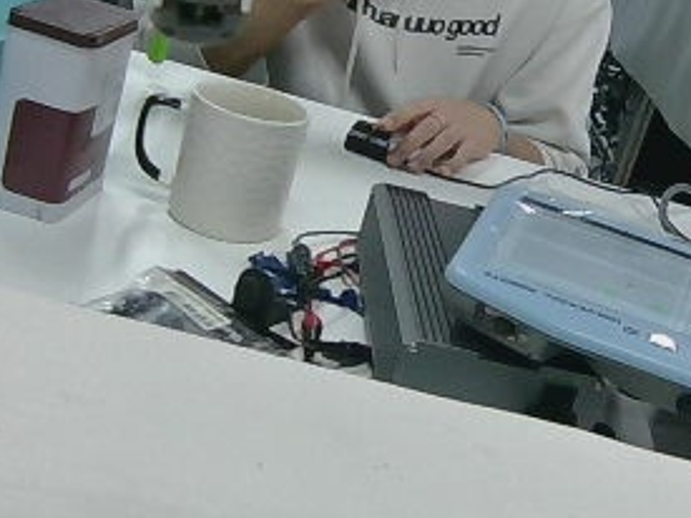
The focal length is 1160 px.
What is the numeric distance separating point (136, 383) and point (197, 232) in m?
0.366

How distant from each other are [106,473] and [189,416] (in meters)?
0.046

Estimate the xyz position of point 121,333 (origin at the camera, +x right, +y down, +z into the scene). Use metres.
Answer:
(-0.089, 0.029, 0.486)

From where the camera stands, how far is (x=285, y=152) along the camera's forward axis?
81.0 centimetres

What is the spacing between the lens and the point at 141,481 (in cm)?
40.6

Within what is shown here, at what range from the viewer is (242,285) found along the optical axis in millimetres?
738

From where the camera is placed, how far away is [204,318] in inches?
27.75

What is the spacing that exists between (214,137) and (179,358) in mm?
343

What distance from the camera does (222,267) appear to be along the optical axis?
77.5 cm

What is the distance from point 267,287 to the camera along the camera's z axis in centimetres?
72.1

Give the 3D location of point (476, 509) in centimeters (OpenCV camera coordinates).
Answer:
(4.8, 9.2, 43.3)

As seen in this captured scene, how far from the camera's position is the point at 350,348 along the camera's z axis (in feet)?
2.268

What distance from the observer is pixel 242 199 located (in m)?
0.810

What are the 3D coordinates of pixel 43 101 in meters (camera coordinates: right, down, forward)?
(-0.187, -0.099, 0.743)

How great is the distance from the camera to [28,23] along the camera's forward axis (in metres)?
0.726

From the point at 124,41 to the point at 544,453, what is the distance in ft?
1.392
